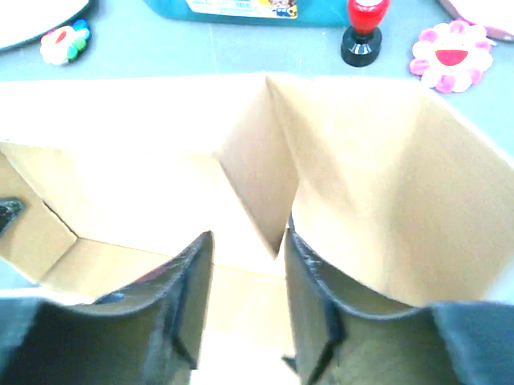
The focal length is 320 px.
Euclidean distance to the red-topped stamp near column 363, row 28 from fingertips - 0.251 m
